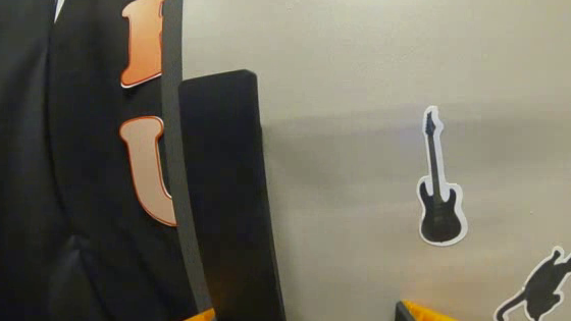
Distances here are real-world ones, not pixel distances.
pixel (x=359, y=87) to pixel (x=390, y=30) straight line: 3.4 centimetres
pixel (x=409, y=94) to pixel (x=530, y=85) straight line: 5.9 centimetres
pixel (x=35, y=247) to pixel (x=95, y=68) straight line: 54.1 centimetres
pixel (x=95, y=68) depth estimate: 67.8 centimetres
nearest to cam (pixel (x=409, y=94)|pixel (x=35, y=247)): Pixel (x=409, y=94)
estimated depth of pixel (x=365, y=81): 13.8 centimetres
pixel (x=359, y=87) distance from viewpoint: 13.9 centimetres
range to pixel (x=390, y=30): 13.3 centimetres
